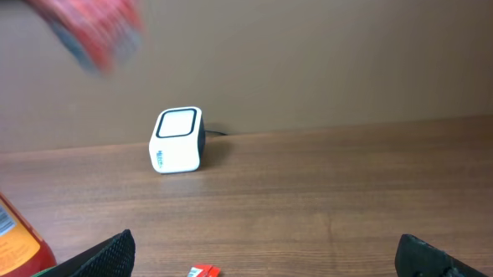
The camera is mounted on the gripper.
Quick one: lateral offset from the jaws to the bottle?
Left 0.240 m
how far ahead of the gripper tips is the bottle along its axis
0.127 m
